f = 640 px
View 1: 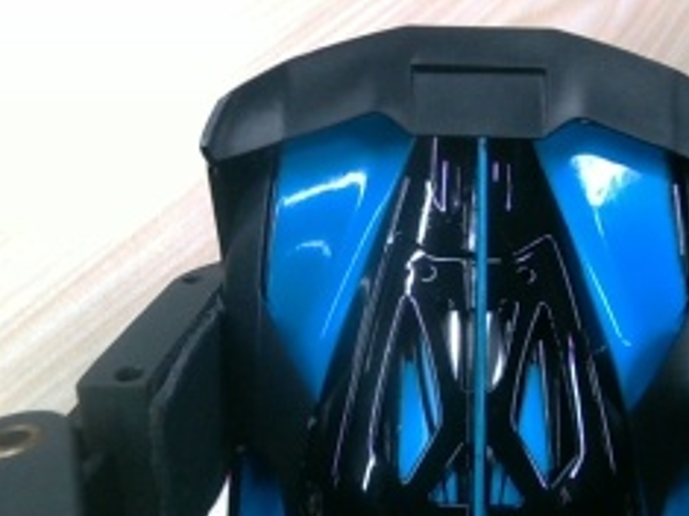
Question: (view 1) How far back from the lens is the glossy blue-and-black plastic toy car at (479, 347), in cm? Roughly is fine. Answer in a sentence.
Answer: The glossy blue-and-black plastic toy car at (479, 347) has a depth from the camera of 8 cm.

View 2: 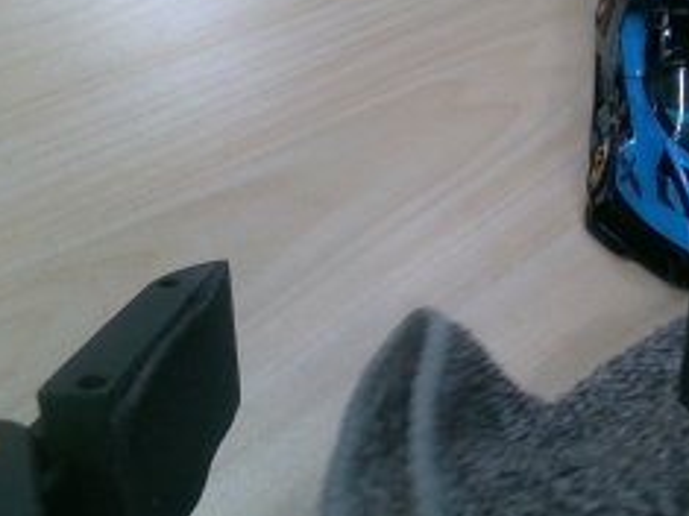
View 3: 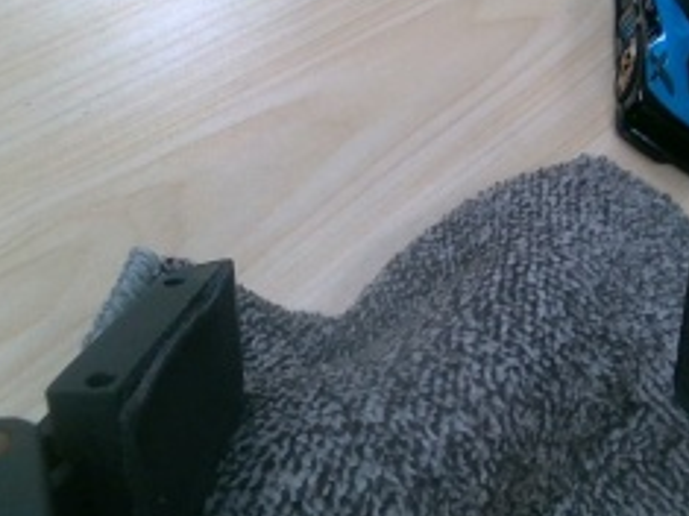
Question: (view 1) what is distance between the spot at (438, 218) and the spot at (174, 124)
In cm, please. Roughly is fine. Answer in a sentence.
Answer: From the spot at (438, 218) to the spot at (174, 124) it is 17 cm.

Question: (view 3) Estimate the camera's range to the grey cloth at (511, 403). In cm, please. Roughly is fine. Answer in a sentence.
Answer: From where the picture was taken, the grey cloth at (511, 403) is about 10 cm away.

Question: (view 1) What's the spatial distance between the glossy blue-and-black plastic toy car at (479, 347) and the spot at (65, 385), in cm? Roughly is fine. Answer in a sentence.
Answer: The 3D distance between the glossy blue-and-black plastic toy car at (479, 347) and the spot at (65, 385) comes to 14 cm.

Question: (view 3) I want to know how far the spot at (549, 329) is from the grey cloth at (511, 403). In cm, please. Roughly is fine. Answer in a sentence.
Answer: The distance separating the spot at (549, 329) and the grey cloth at (511, 403) is roughly 2 cm.

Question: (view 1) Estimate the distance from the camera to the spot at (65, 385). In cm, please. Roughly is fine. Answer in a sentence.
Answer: Relative to the camera, the spot at (65, 385) sits at a depth of 18 cm.

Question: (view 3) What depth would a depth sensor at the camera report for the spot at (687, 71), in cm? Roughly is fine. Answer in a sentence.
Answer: From the lens, the spot at (687, 71) is about 18 cm away.

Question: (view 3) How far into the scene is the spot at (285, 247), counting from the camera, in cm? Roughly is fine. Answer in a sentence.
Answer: The camera is separated from the spot at (285, 247) by 17 cm.

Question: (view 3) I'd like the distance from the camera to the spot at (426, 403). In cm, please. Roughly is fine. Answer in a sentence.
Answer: Seen from the camera, the spot at (426, 403) lies at a depth of 10 cm.

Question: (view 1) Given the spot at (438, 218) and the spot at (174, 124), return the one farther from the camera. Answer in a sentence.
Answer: Of the spot at (438, 218) and the spot at (174, 124), the one with the larger depth is the spot at (174, 124).

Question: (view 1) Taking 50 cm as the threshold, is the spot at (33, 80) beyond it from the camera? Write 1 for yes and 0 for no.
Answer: 0

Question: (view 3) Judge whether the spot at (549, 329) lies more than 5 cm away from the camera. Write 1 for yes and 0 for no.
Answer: 1

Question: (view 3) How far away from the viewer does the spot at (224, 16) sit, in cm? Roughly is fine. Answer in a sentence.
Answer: The distance from the camera to the spot at (224, 16) is 22 cm.

